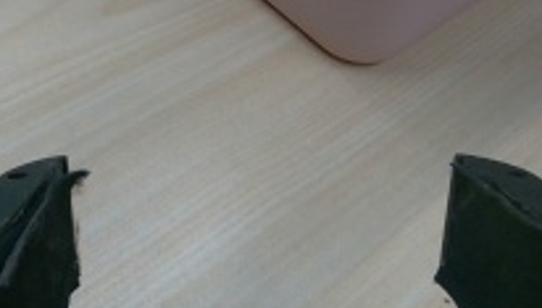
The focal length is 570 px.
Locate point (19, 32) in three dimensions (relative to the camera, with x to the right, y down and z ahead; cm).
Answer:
(-9.5, -4.6, 20.6)

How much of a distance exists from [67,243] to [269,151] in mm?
108

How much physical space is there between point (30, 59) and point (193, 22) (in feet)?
0.210

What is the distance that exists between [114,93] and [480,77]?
14.3cm

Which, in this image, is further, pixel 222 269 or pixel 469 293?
pixel 222 269

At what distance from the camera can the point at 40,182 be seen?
85 millimetres

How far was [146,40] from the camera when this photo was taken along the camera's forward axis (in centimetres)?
21.5

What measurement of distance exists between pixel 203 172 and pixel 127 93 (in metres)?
0.042

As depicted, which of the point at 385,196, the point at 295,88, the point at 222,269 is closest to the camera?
the point at 222,269

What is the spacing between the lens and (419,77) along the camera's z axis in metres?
0.229

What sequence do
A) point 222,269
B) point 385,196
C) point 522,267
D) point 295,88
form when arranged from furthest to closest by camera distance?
point 295,88, point 385,196, point 222,269, point 522,267

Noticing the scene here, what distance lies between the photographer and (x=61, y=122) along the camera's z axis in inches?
7.36

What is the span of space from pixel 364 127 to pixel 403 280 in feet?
0.189

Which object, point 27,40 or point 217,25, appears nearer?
point 27,40

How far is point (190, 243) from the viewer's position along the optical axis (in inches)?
6.67

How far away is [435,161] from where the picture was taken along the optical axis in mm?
206

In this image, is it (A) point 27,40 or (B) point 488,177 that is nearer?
(B) point 488,177

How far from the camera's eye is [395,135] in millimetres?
209

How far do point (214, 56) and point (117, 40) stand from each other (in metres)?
0.037

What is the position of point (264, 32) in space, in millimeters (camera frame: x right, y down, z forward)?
(-3, -48, 228)

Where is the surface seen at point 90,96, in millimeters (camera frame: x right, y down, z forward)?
(-63, -20, 195)

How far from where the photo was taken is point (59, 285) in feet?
0.290

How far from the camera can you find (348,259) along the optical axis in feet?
0.580
